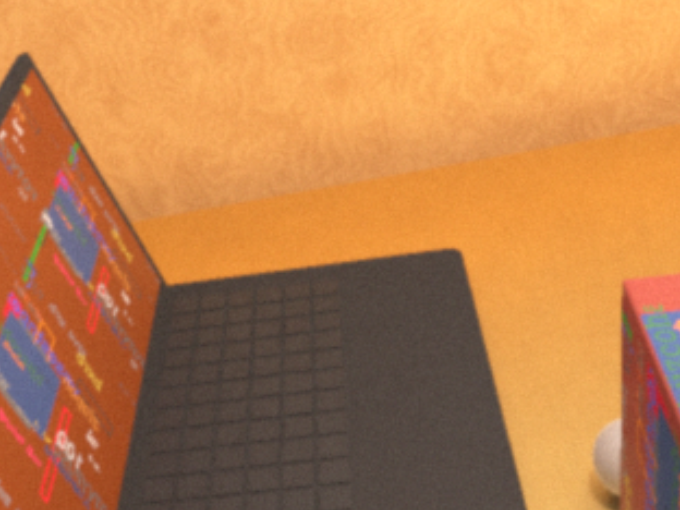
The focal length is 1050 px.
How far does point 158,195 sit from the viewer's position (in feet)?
2.853

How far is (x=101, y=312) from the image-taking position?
1.983ft

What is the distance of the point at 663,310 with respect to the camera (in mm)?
306

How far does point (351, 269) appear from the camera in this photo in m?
0.714

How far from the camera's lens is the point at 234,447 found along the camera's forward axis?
1.899 feet

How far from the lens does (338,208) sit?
808mm

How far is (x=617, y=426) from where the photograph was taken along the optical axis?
0.522m

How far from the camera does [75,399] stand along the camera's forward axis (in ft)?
1.758
